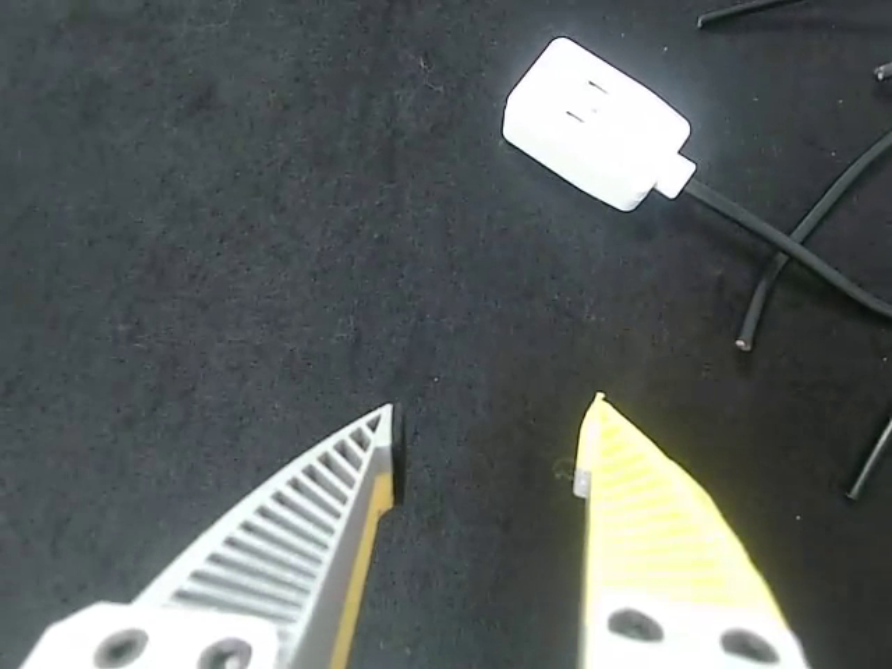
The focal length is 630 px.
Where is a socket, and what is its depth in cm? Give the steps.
Position in the image: (598, 124)
Edge pixels: (522, 78), (684, 186)
Apparent span = √((684 − 522)² + (186 − 78)²) = 195 px
Physical span ≈ 5.6 cm
Distance = focal length × physical span ÷ apparent span = 630 × 5.6 ÷ 195 = 18.1 cm
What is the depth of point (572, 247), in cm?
19.4
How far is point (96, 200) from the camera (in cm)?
20.0
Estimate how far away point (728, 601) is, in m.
0.078
